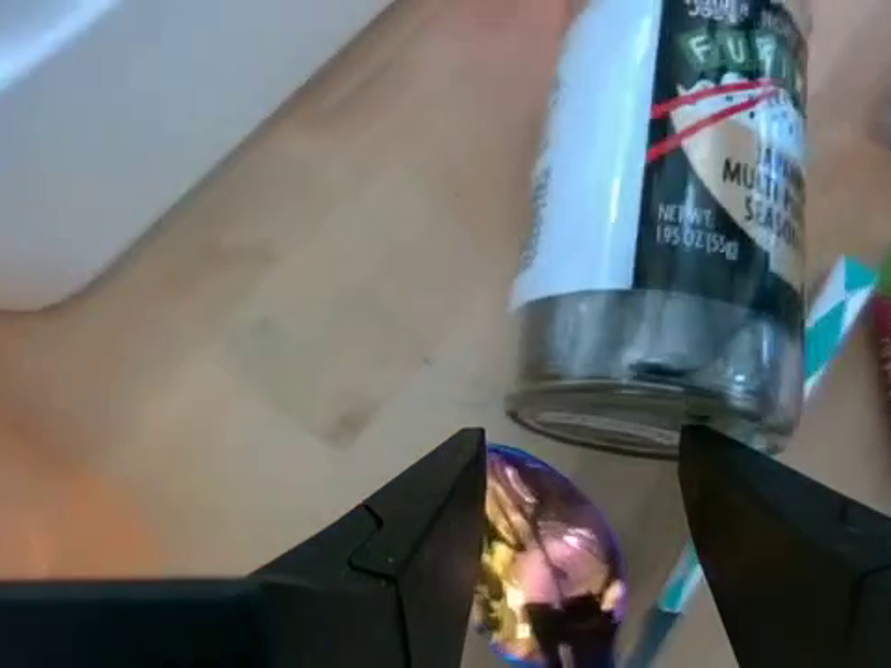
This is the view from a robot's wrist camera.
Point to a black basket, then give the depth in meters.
I'd need a view that shows the black basket, and this one doesn't.
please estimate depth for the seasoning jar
0.100m.
